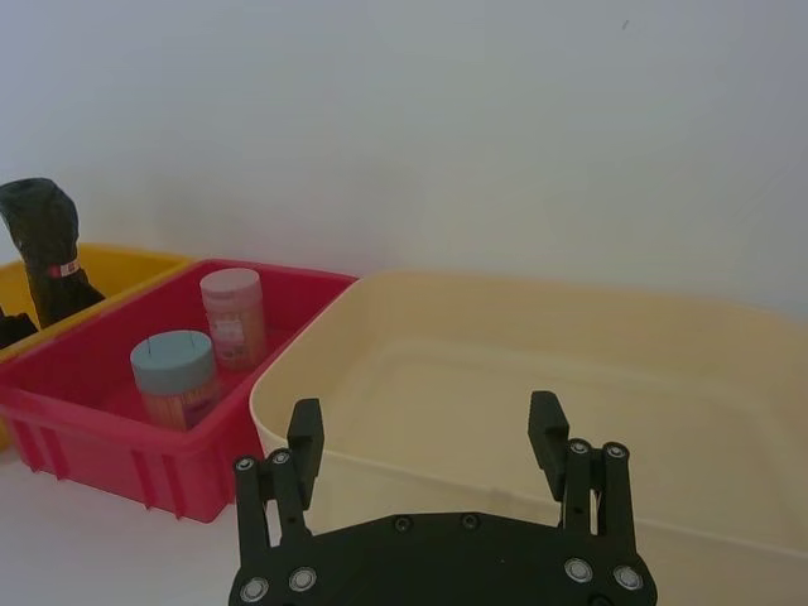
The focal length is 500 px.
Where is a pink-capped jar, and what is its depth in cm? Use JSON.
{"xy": [231, 291], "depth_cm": 40.8}
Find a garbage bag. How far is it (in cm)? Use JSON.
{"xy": [38, 211], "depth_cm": 39.6}
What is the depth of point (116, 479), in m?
0.31
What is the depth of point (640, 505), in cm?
31.6
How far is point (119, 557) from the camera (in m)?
0.28
